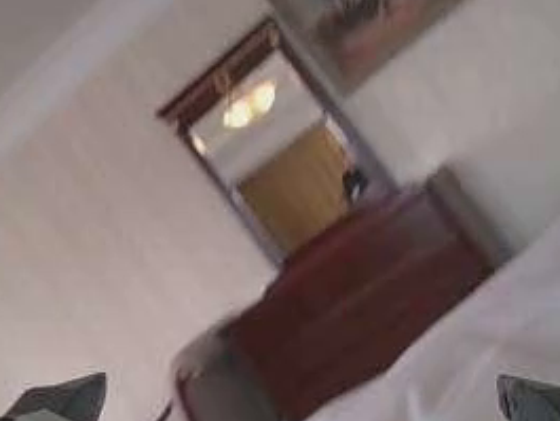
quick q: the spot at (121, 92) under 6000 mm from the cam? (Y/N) Y
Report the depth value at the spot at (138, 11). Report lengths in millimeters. 3994 mm
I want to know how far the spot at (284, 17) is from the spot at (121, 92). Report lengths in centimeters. 91.5 cm
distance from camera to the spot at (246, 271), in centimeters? 405.6 cm
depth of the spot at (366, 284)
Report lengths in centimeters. 339.0 cm
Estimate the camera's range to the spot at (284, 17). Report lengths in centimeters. 378.3 cm
